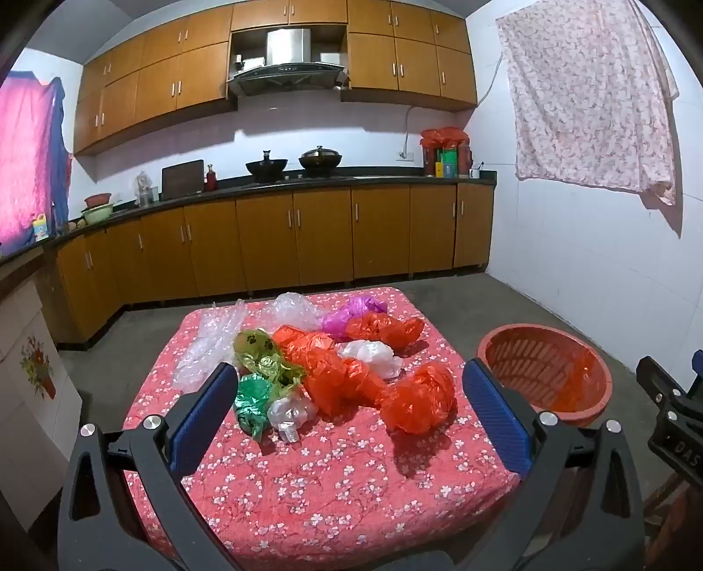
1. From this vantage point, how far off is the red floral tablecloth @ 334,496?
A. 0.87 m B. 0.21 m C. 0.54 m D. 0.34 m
B
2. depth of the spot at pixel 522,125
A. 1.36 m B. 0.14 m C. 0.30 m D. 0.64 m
A
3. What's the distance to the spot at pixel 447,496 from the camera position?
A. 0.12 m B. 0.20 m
B
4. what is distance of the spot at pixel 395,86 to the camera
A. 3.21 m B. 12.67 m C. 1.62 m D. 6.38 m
C
